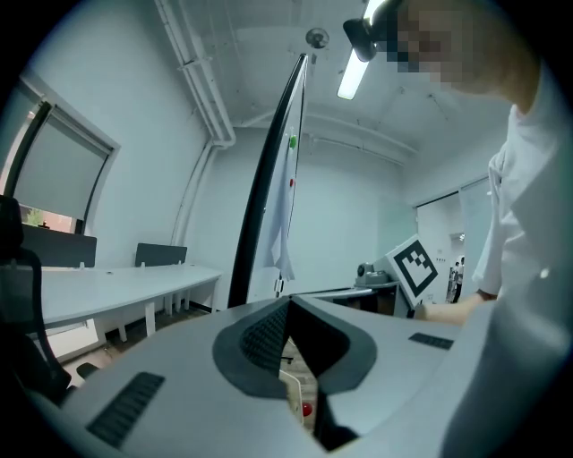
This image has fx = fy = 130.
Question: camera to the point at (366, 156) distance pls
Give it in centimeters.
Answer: 221.7 centimeters or so.

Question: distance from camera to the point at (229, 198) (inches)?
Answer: Around 78.9 inches.

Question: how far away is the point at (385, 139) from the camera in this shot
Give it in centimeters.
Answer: Maybe 190.6 centimeters.

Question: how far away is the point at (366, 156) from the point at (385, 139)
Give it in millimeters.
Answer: Estimated: 491 millimeters.

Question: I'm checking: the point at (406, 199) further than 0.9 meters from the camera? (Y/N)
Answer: Y

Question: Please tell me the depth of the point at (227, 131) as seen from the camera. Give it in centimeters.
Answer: The depth is 170.8 centimeters.

